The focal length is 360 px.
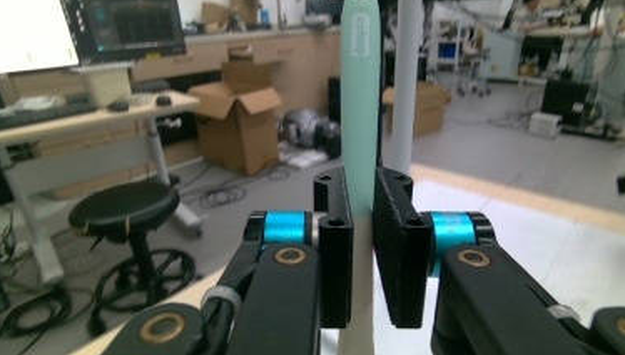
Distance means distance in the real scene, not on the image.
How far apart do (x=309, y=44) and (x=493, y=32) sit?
294.4cm

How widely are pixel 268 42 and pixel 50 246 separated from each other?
1.863m

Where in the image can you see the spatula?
[360,89]

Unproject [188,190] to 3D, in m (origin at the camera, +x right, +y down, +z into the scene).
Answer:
(-0.755, 0.077, 2.229)

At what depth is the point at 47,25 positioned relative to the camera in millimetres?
1391

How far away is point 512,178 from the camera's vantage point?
2.105 metres

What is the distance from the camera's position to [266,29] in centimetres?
298.5

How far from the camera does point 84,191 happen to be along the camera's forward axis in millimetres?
2201

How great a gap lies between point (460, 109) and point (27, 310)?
360.5cm

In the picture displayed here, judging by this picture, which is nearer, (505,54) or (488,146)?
(488,146)

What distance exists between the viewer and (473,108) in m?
3.640

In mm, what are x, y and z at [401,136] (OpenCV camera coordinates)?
(84, -38, 339)

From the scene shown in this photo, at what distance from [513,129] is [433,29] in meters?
2.623

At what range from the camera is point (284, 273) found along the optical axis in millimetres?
64

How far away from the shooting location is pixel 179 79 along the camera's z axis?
8.223ft

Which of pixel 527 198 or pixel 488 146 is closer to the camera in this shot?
pixel 527 198

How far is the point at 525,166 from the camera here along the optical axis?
7.360 ft

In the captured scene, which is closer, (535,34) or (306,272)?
(306,272)
